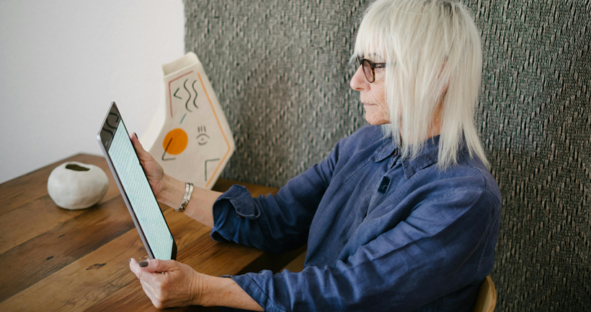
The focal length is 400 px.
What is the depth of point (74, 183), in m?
1.149
